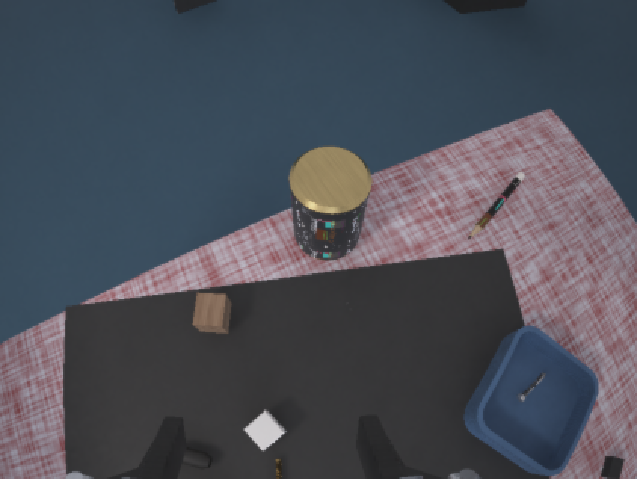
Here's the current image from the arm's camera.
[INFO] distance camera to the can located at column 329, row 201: 0.339 metres
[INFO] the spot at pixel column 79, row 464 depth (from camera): 0.323 metres
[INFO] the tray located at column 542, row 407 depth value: 0.363 metres
